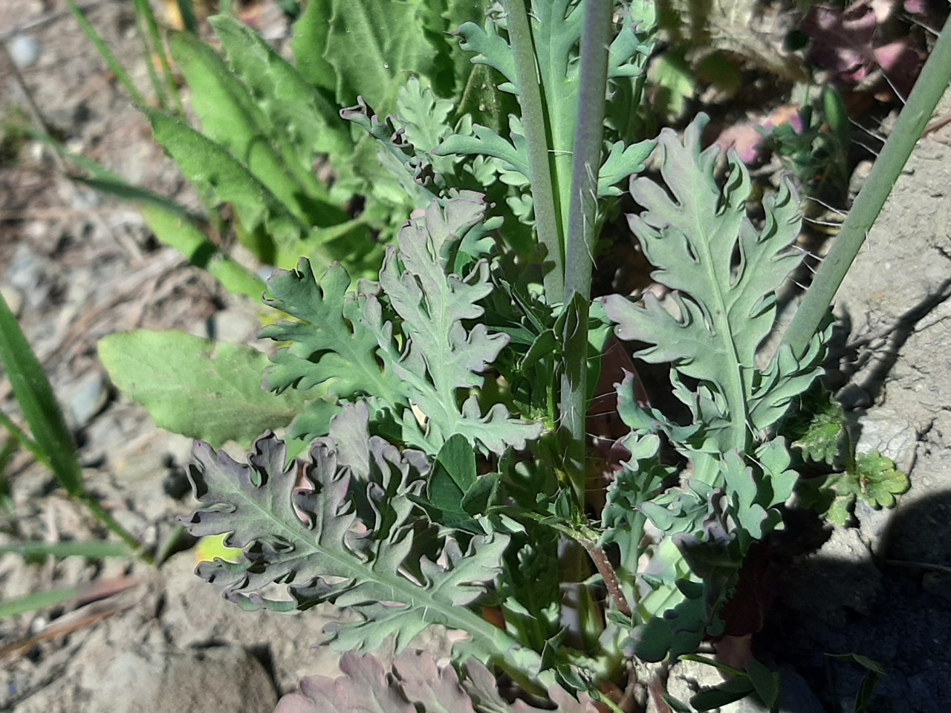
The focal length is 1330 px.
[INFO] the broad green leaf seen at (343, 539) → the spot at pixel (859, 295) length: 0.168 m
[INFO] distance camera to the spot at pixel (283, 517): 0.303 m
[INFO] the broad green leaf seen at (343, 539) camera distance: 0.307 m
[INFO] est. distance the spot at pixel (394, 42) to the spot at pixel (931, 583): 0.219 m
[INFO] proximity winner the spot at pixel (931, 583) vs the spot at pixel (394, 42): The spot at pixel (931, 583)
[INFO] camera-to-spot at pixel (859, 295) distance: 0.378 m
